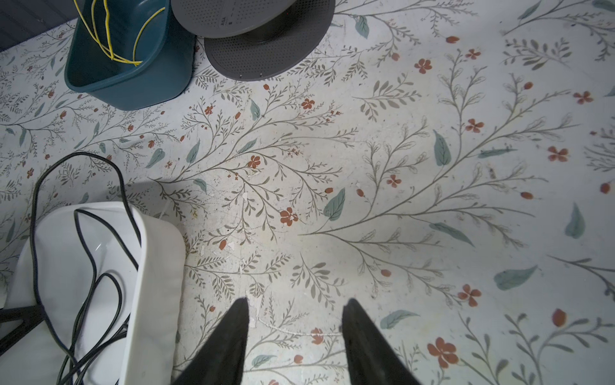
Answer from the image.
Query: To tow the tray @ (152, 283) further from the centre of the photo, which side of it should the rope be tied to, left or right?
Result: left
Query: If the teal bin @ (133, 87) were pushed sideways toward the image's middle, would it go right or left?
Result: right
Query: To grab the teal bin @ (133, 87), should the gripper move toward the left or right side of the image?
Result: left
